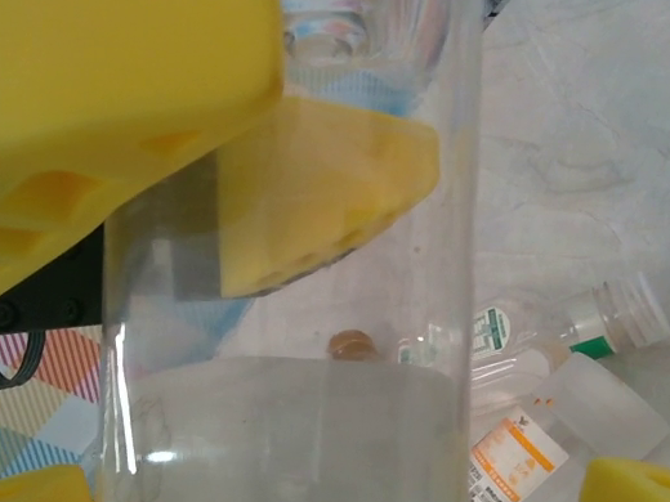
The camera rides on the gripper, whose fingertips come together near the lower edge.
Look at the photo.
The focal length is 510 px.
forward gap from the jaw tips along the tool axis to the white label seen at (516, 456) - 12.2 centimetres
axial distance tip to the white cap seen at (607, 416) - 11.9 centimetres
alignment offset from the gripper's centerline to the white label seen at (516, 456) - 9.3 centimetres to the right, then 10.9 centimetres down
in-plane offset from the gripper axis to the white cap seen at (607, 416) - 13.0 centimetres to the right, then 8.2 centimetres down
